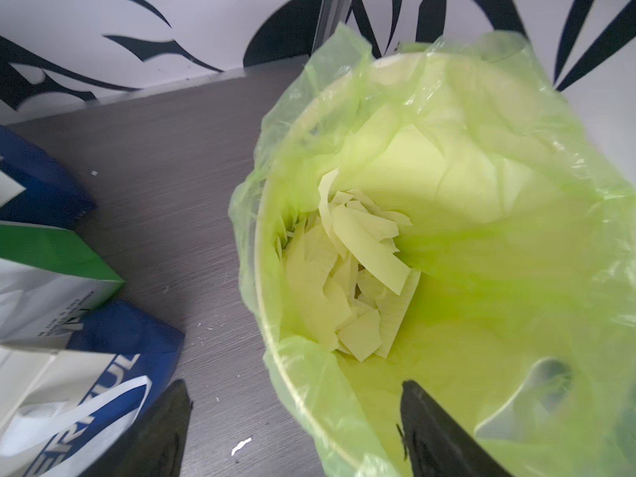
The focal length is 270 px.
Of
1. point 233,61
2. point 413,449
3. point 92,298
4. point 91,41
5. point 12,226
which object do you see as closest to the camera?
point 413,449

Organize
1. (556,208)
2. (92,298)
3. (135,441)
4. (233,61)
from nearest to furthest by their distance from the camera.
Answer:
(135,441) → (556,208) → (92,298) → (233,61)

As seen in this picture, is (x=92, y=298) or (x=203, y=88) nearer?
(x=92, y=298)

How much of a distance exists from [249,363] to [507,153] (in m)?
0.402

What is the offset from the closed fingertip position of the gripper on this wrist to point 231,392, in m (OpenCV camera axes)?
(-0.128, 0.169, 0.305)

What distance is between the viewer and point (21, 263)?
0.718 ft

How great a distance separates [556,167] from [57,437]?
431mm

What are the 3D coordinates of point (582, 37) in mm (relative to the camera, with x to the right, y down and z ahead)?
(188, -133, 205)

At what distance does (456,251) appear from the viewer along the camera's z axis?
12.27 inches

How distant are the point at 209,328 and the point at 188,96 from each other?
15.11 inches

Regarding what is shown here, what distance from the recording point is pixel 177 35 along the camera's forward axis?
39.2 cm

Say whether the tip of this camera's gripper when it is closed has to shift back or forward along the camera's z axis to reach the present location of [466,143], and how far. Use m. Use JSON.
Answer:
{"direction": "forward", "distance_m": 0.136}

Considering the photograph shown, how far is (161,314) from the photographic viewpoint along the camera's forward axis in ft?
1.313

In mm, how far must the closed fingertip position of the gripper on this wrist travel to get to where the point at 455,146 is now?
226

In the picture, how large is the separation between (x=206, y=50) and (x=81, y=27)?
0.534 feet

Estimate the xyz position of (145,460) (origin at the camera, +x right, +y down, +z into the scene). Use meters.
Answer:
(-0.044, 0.053, 0.064)

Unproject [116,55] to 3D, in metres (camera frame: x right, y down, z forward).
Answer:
(-0.300, -0.253, 0.380)

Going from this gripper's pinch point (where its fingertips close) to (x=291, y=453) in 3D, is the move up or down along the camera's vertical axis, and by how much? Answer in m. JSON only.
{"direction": "down", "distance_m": 0.254}

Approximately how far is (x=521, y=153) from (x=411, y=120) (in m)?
0.084

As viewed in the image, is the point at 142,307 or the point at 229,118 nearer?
the point at 142,307

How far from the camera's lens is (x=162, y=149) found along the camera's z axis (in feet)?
1.466

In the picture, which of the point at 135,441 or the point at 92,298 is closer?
the point at 135,441

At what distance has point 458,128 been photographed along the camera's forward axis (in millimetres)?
222

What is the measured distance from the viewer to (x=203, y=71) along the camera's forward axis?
46.5 cm

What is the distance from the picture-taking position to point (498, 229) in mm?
263

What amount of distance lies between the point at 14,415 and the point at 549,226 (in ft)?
1.346

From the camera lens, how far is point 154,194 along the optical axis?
0.430 meters
